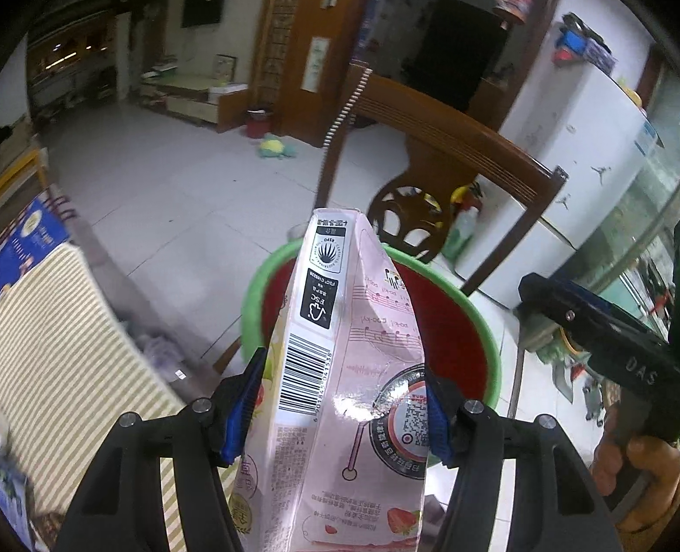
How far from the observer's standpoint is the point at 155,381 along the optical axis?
18.7 centimetres

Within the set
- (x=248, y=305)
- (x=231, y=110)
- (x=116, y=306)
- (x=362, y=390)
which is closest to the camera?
(x=362, y=390)

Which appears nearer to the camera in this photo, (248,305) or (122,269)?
(248,305)

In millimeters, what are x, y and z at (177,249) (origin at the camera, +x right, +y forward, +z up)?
(-804, 1152, 140)

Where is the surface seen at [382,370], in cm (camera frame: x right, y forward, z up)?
(1.6, 9.6, -3.6)

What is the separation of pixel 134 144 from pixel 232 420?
9.020 feet

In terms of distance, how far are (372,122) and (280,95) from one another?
3.877 ft

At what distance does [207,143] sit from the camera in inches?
71.49

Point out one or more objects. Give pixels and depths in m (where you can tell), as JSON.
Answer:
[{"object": "striped cloth", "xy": [59, 342]}, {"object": "pink snack box", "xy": [338, 386], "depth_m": 0.091}, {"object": "blue box", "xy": [23, 246]}, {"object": "red trash bin", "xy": [451, 337], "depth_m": 0.290}]

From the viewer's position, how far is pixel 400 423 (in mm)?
83

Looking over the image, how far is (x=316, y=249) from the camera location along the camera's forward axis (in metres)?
0.110

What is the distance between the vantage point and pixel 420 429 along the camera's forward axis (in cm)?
8.2

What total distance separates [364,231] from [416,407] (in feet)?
0.249

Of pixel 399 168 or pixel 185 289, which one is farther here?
pixel 399 168

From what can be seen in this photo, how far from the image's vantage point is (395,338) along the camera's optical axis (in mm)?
103

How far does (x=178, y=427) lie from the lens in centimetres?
5.9

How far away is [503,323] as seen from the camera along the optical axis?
138.3cm

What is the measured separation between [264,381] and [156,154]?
2.344 metres
